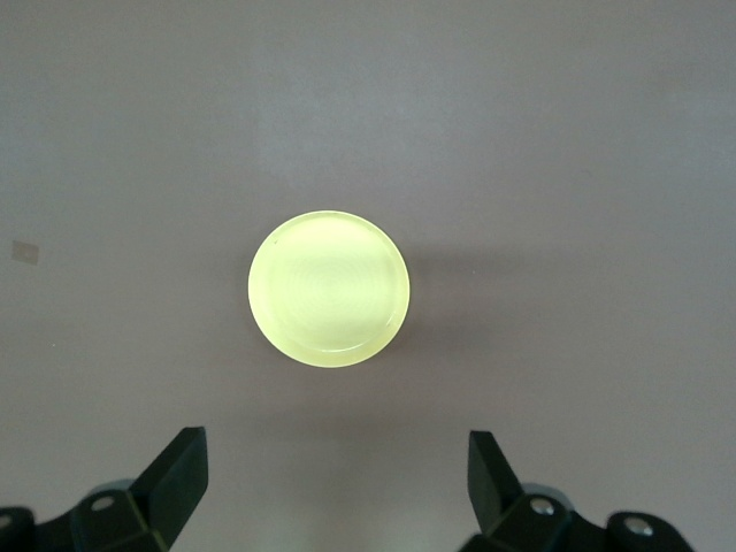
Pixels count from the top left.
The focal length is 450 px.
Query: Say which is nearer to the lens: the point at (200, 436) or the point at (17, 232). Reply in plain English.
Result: The point at (200, 436).
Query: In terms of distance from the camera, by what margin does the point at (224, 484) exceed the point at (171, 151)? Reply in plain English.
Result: Around 3.2 inches, I think.
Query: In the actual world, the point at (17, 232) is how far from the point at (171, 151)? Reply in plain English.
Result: Best guess: 8.3 inches.
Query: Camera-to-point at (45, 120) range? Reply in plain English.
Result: The camera is 19.3 inches from the point at (45, 120).
